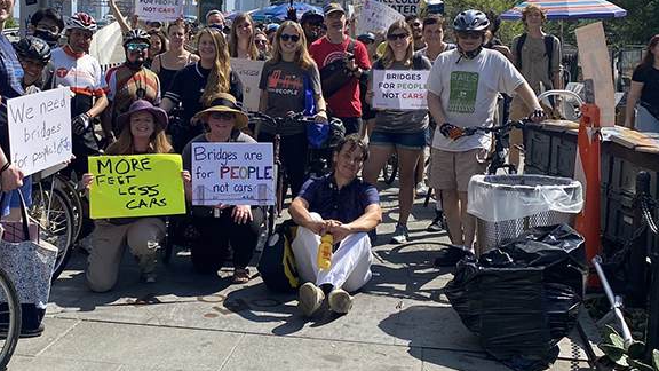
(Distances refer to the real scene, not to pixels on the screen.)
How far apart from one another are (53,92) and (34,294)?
1251 millimetres

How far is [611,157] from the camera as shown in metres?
7.24

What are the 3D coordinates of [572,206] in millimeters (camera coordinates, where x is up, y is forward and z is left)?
(-128, 6022, -1543)

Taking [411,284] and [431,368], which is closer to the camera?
[431,368]

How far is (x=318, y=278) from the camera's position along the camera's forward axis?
612 centimetres

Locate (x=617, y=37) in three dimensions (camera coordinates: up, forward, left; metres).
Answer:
(4.78, 29.91, -9.14)

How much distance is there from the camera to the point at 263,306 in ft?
20.5

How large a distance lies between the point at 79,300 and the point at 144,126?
1.32m

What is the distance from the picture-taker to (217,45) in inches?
290

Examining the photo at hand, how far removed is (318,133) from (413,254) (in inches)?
51.7

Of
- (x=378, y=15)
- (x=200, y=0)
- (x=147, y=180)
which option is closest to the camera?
(x=147, y=180)

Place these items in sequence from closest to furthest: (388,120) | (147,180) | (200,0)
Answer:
1. (147,180)
2. (388,120)
3. (200,0)

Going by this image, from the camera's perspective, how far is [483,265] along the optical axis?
5537mm

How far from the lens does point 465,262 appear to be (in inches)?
223

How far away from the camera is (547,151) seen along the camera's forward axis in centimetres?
835

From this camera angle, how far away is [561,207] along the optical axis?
235 inches

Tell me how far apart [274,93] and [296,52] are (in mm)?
402

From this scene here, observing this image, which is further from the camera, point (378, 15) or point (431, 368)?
point (378, 15)

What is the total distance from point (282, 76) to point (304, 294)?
7.84ft

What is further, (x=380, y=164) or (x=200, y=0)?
(x=200, y=0)

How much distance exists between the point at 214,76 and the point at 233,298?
194 centimetres

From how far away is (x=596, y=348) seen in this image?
5.49 m

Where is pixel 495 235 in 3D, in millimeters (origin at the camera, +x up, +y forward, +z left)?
(-319, 6085, -1074)
